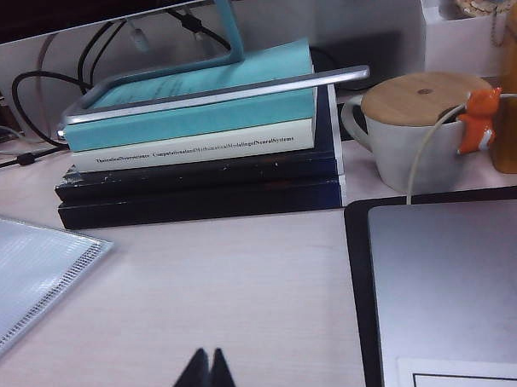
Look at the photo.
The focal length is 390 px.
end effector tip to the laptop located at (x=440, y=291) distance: 18 cm
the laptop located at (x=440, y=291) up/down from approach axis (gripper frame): down by 8 cm
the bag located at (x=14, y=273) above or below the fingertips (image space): above
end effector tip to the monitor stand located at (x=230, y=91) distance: 31 cm
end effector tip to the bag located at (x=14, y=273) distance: 35 cm
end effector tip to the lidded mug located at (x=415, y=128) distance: 26 cm
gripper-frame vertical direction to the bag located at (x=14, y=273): down
